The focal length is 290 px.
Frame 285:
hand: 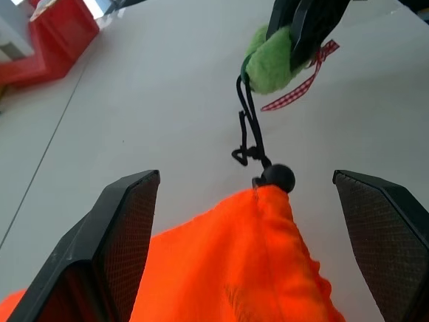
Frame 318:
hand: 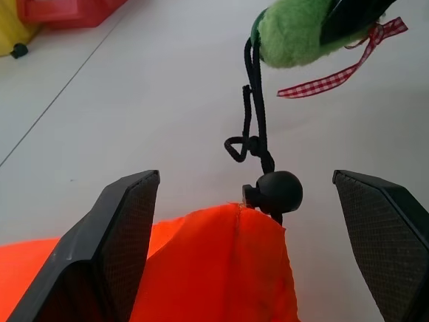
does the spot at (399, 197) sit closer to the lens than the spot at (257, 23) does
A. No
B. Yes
B
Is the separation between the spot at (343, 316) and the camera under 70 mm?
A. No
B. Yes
A
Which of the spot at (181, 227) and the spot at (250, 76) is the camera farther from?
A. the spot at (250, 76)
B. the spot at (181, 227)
A
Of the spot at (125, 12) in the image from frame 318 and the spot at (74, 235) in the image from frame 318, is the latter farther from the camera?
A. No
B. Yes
A
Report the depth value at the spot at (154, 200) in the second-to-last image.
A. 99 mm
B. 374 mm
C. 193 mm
A
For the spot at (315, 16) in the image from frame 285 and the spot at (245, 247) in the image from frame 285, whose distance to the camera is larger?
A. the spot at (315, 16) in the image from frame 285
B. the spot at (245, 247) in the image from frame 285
A
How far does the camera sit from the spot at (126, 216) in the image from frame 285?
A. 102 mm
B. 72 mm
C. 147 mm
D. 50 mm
B
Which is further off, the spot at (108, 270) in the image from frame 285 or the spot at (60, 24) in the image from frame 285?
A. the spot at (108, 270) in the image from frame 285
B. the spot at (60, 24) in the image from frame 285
B
